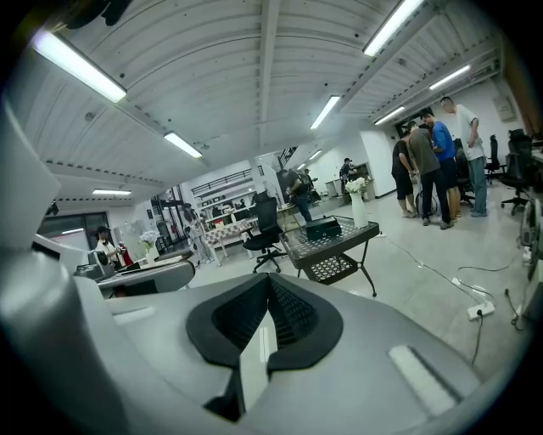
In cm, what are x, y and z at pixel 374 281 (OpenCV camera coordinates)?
(100.8, 67.1, 95.7)

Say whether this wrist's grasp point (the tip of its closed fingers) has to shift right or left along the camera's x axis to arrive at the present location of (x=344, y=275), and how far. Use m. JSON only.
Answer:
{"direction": "right", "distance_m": 0.563}

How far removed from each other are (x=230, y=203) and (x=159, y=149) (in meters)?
2.48

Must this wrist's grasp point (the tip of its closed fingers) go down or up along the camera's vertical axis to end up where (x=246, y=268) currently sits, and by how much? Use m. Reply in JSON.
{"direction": "down", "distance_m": 0.945}

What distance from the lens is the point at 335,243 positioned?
69.4 centimetres

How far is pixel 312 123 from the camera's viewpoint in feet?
8.72

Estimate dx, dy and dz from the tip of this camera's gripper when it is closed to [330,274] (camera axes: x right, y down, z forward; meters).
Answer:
(0.471, 0.432, 0.784)

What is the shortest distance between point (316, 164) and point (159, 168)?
6169 mm

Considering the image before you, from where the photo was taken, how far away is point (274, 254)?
2.04 meters

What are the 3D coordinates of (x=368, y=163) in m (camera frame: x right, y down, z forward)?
(3.291, -1.653, 3.555)

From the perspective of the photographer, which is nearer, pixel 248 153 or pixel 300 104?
pixel 300 104

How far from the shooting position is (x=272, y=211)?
2.02 m

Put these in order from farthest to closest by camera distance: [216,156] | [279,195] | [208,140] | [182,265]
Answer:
[279,195]
[216,156]
[208,140]
[182,265]

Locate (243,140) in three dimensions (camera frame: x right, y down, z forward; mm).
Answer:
(-775, -2071, 3370)

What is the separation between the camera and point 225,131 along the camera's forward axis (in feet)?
8.70

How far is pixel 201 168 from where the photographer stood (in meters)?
4.10

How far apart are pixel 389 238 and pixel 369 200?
2949mm

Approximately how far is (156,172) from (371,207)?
6370 mm

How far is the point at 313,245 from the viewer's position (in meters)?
0.80

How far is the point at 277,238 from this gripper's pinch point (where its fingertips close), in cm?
172.6

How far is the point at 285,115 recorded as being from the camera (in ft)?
8.77

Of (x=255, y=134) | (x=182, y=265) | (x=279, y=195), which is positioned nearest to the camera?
(x=182, y=265)

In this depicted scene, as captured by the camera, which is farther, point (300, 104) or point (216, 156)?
point (216, 156)

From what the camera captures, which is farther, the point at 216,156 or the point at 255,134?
the point at 216,156

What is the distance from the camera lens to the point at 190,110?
161.1cm

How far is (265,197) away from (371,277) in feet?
5.81

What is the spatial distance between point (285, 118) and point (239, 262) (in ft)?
11.69
